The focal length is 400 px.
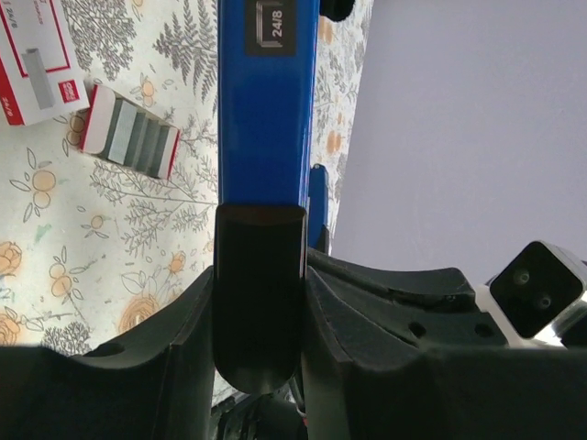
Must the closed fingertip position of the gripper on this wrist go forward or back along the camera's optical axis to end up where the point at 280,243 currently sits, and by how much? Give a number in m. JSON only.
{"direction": "back", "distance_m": 0.040}

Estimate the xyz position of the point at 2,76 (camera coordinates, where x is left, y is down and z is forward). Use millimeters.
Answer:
(126, -62, 162)

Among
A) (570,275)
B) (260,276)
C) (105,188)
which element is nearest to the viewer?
(260,276)

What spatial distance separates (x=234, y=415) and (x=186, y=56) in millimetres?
370

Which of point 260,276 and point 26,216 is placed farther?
point 26,216

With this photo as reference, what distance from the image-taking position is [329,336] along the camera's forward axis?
84mm

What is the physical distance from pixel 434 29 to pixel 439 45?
0.034m

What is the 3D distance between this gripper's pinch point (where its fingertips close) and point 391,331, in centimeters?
6.4

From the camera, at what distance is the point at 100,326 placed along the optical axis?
245 millimetres

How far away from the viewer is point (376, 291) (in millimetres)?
194

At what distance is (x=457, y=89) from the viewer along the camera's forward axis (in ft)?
2.453

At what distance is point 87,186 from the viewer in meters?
0.221

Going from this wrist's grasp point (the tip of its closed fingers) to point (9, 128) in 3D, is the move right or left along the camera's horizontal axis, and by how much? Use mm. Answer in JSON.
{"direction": "left", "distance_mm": 121}

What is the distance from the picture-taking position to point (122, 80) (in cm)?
23.3

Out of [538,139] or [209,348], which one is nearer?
[209,348]

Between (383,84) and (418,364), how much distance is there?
81.8 centimetres

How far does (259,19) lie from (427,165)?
70.4 cm

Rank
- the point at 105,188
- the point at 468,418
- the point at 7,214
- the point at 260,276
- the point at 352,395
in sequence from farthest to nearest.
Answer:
the point at 105,188, the point at 7,214, the point at 260,276, the point at 352,395, the point at 468,418

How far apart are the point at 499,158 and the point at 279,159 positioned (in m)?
0.712

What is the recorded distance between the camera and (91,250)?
229 millimetres

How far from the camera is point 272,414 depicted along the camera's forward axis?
47.5 cm

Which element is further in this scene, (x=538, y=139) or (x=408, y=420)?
(x=538, y=139)

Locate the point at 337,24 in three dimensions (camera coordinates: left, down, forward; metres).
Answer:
(-0.065, -0.290, 0.590)

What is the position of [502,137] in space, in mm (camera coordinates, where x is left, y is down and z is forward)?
(-364, -145, 715)

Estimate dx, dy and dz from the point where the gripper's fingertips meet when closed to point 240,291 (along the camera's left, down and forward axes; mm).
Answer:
(3, 0, -37)

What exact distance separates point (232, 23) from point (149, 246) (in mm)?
210

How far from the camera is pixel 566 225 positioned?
67.1 cm
